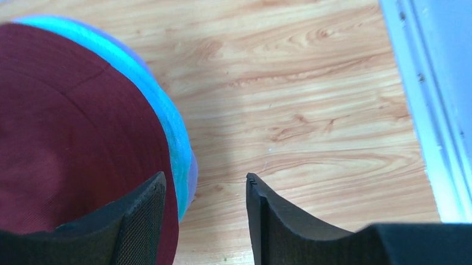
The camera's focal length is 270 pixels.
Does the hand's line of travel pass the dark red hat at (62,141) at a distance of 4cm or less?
No
